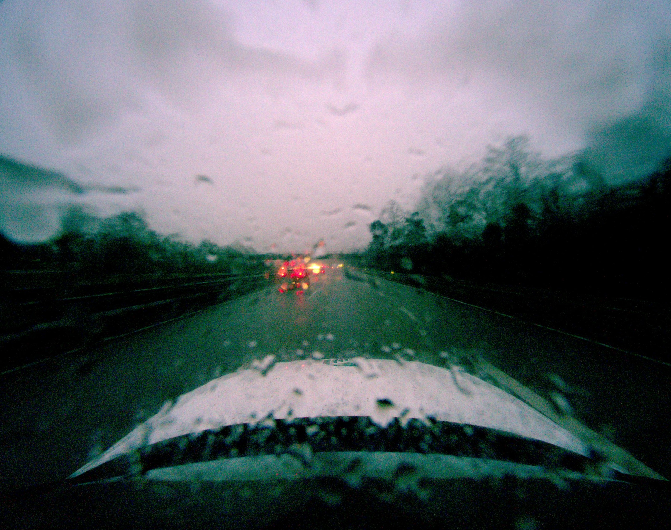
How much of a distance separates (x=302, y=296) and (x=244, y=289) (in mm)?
3790

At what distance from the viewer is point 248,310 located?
29.8 ft

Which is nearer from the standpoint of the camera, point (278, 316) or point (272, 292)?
point (278, 316)

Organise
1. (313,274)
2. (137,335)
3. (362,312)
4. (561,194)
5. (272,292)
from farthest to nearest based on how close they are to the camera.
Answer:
1. (313,274)
2. (561,194)
3. (272,292)
4. (362,312)
5. (137,335)

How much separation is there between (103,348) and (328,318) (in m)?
4.89

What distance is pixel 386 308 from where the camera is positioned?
8.78 meters

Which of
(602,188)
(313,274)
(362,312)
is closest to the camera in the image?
(362,312)

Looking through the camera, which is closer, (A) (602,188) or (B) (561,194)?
(A) (602,188)

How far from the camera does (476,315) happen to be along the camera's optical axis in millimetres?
7993

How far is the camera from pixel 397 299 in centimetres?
1133

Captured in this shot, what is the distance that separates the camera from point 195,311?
29.7ft

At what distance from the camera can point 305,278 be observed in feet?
51.0

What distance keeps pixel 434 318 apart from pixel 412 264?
35.5 m

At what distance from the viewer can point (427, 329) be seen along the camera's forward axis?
6070 mm

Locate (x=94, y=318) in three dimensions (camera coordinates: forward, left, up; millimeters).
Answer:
(7302, 7160, -1584)

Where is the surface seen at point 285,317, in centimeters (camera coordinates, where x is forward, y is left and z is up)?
(778, 171, -164)

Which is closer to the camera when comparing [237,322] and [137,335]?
[137,335]

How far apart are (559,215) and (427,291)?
88.0 feet

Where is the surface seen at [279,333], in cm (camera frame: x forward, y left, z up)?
(610, 149, -167)

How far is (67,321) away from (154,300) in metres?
2.27

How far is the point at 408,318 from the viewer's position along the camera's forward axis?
7.33 meters

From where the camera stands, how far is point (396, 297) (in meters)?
12.1

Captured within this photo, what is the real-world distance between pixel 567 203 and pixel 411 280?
2289 cm
